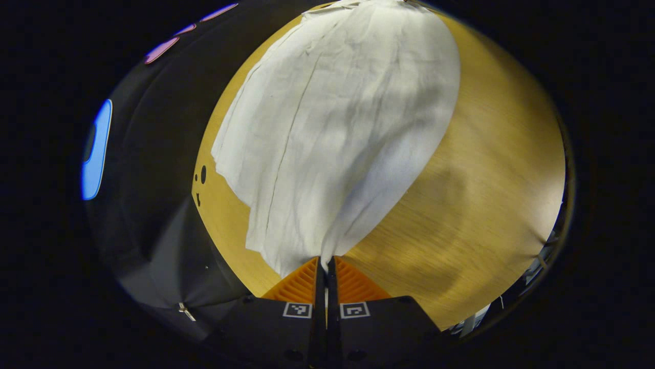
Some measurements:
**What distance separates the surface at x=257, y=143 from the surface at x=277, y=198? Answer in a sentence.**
Going straight from the surface at x=257, y=143 to the surface at x=277, y=198 covers 8.7 centimeters.

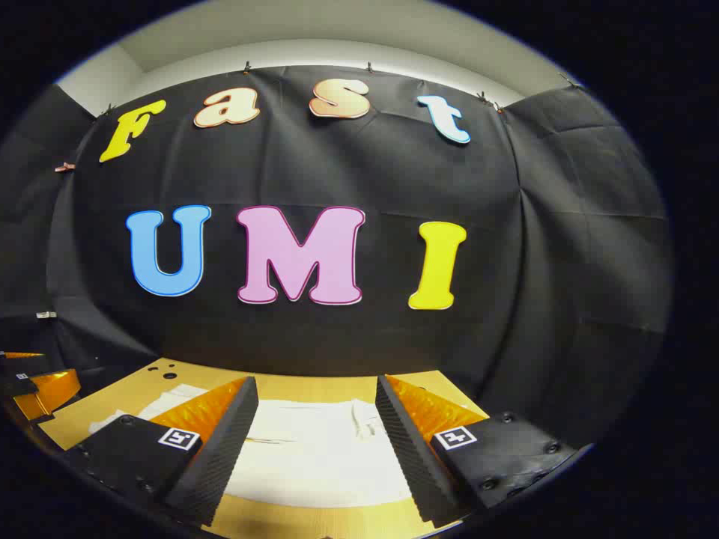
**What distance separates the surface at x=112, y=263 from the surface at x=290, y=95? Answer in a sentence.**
Going straight from the surface at x=112, y=263 to the surface at x=290, y=95 covers 87.4 centimeters.

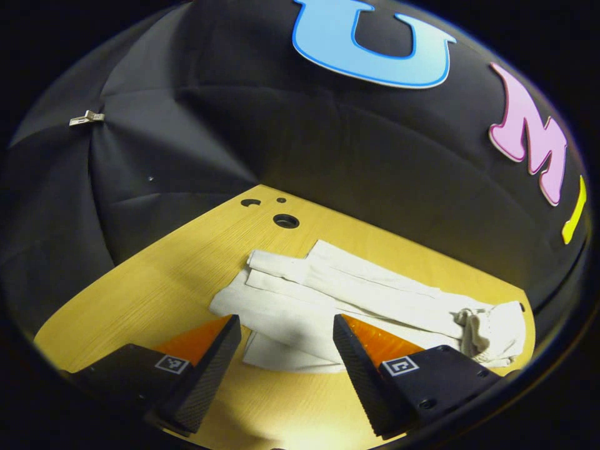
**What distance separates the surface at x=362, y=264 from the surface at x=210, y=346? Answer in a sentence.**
Going straight from the surface at x=362, y=264 to the surface at x=210, y=346 covers 26.2 centimeters.

